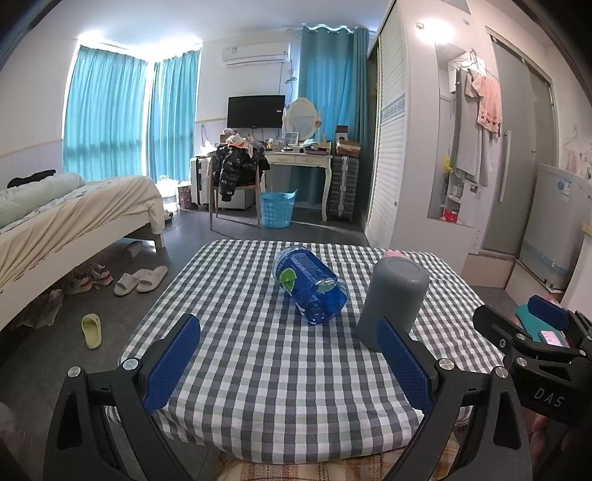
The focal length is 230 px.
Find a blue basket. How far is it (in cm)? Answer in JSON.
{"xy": [276, 204], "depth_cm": 211.8}
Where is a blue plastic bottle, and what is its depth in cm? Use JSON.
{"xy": [319, 294], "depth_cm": 27.2}
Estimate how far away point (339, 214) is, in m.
2.442
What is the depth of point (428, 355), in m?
0.069
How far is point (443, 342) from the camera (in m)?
0.251
